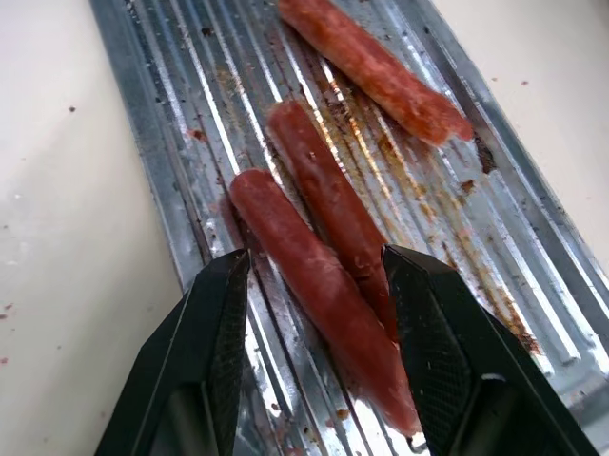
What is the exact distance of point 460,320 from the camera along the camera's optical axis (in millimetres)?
65

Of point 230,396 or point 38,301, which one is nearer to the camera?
point 230,396

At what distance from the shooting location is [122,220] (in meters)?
0.126

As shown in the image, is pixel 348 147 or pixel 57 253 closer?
pixel 57 253

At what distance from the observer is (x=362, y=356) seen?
11.2 cm

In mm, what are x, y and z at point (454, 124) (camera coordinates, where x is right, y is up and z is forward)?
(63, 42, 150)

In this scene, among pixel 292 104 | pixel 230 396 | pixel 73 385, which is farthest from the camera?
pixel 292 104

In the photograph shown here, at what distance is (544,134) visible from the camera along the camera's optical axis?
166 mm

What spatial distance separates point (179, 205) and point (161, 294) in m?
0.030

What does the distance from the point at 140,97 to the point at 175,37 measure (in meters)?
0.033

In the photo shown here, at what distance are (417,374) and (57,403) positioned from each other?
0.336ft

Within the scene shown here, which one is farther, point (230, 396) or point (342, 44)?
point (342, 44)

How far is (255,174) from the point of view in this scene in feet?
0.423

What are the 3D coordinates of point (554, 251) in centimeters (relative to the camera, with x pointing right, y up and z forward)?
(10.1, -0.9, 14.7)

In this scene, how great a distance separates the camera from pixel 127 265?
12.2 cm

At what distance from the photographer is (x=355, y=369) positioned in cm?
11.4

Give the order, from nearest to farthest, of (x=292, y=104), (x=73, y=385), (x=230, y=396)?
1. (x=230, y=396)
2. (x=73, y=385)
3. (x=292, y=104)

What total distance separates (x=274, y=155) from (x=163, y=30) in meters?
0.071

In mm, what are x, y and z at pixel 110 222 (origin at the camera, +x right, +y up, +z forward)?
(-63, 2, 126)

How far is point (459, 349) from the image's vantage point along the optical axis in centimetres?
6.1

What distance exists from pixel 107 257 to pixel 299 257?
6.3 centimetres

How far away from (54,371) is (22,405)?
11mm

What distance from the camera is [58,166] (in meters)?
0.129
